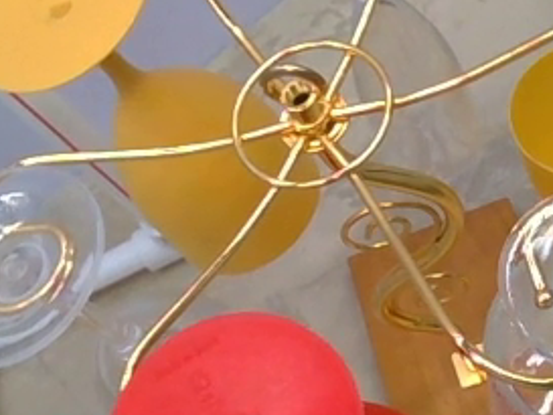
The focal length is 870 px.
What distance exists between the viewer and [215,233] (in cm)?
41.6

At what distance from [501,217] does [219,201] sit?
9.94 inches

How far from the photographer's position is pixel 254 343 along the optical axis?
241mm

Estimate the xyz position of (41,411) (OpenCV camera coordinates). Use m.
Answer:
(-0.173, 0.154, 0.668)

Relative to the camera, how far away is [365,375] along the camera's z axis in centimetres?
58.4

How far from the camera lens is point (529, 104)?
18.18 inches

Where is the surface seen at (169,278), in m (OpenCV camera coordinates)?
(-0.079, 0.055, 0.681)

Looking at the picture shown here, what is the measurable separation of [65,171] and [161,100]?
86mm

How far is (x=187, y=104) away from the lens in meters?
0.379

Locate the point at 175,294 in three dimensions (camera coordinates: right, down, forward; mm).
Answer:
(-74, 67, 672)

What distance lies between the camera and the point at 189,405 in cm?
24.1

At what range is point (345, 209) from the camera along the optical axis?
0.650 meters

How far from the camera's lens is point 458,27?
2.268 ft

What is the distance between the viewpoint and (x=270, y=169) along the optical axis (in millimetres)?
306
